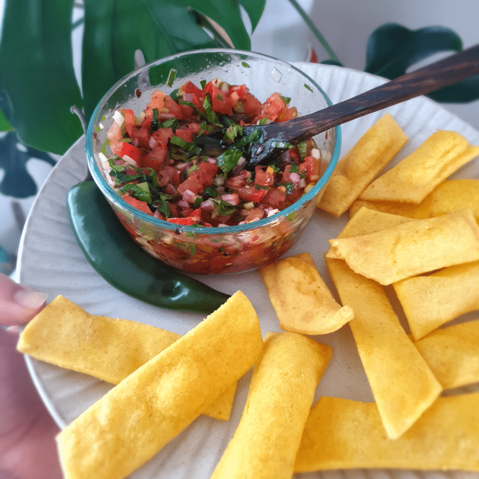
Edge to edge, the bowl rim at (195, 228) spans 117 millimeters.
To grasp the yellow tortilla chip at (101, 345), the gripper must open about 26 millimeters.
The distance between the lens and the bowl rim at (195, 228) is 277 millimeters.
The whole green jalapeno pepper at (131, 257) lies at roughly 312 millimeters from the camera.
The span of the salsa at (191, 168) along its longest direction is 106 millimeters.
